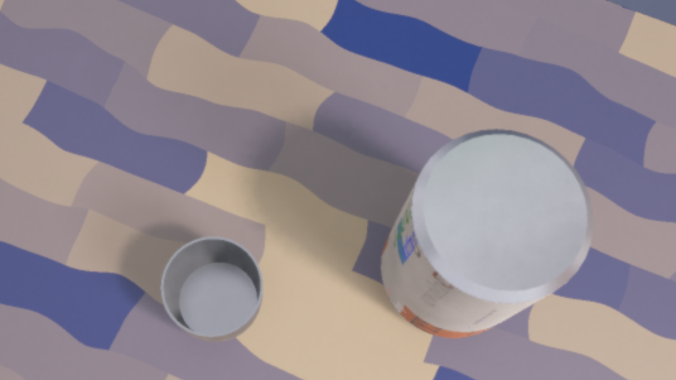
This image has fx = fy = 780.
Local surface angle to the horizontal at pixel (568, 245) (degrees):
0
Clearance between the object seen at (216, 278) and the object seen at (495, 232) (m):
0.063
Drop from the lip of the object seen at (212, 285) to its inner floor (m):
0.038
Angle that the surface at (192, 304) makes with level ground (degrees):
0
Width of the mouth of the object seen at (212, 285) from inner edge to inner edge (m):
0.047
